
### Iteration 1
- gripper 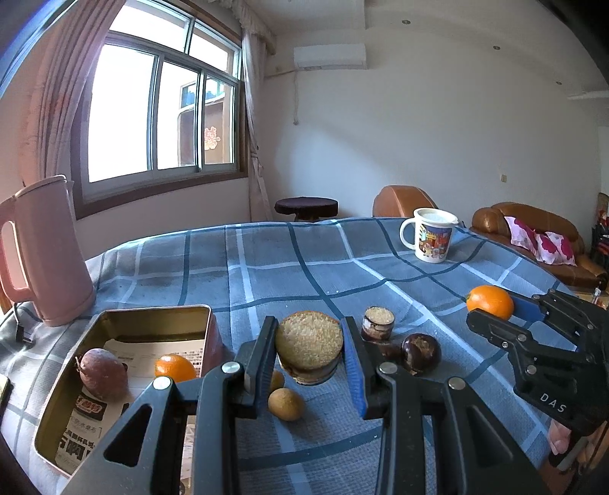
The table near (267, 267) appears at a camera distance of 0.40 m.
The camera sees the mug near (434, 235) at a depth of 0.41 m.

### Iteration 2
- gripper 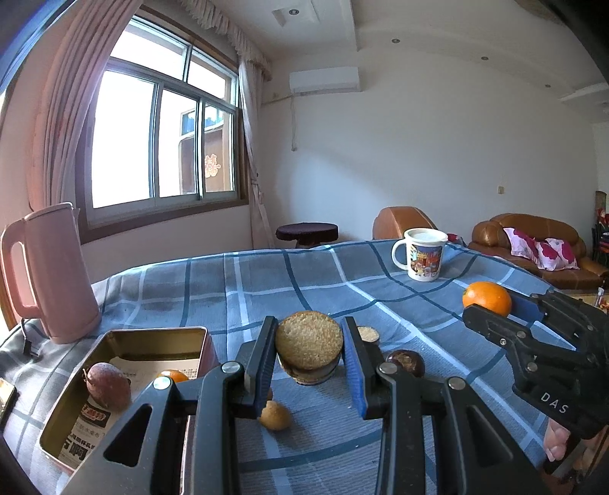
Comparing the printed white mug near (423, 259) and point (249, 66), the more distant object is point (249, 66).
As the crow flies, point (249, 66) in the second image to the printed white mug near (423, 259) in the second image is 2.58 m.
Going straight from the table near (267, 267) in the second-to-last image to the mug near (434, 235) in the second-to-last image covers 0.33 m.
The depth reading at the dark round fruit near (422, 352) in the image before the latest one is 0.19 m.
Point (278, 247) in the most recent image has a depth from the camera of 2.68 m.
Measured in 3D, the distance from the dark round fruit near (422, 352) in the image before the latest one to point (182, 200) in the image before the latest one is 1.66 m.
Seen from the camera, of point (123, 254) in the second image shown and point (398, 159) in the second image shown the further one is point (398, 159) in the second image shown.
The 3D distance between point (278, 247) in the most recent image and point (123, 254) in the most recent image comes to 1.83 m.
